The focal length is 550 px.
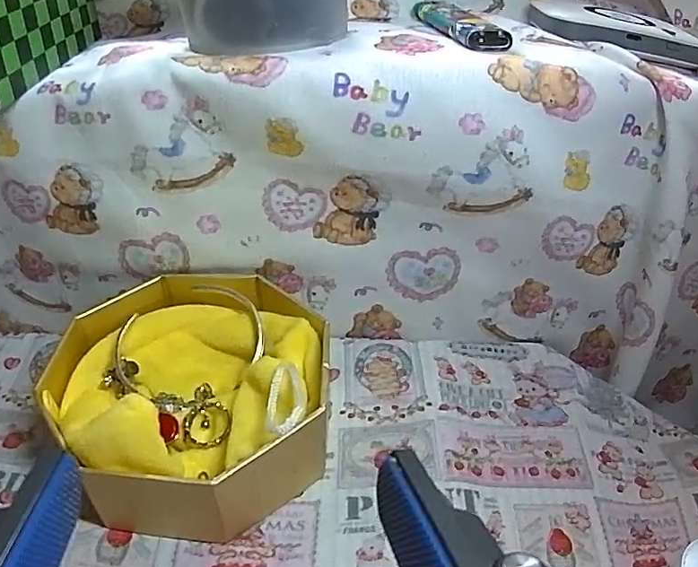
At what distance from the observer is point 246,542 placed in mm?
187

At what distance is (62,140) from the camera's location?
218mm

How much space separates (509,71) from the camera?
0.684 feet

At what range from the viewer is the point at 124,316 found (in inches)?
9.73

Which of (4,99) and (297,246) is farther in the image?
(297,246)

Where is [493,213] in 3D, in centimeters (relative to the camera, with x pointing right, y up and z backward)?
(6.7, 3.2, -24.4)

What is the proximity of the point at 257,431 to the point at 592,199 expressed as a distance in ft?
0.595

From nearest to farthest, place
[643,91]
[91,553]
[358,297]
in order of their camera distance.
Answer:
[91,553]
[643,91]
[358,297]

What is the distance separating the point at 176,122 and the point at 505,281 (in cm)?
17.4

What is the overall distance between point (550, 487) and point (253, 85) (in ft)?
0.672

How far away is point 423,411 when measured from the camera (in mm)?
240

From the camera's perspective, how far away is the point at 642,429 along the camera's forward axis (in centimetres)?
25.4

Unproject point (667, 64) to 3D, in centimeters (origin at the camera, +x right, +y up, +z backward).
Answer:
(16.9, 11.1, -23.1)

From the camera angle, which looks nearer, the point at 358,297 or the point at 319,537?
the point at 319,537

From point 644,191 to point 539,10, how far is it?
105mm

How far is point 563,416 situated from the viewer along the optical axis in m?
0.246

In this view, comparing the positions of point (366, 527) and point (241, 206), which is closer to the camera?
point (366, 527)

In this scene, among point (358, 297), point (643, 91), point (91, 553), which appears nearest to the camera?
point (91, 553)

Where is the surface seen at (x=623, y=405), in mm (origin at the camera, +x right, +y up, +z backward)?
(150, -61, -263)

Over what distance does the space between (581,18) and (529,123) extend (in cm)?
8.0

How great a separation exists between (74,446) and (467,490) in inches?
5.90

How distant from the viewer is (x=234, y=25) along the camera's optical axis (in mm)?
213

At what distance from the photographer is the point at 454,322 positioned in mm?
286
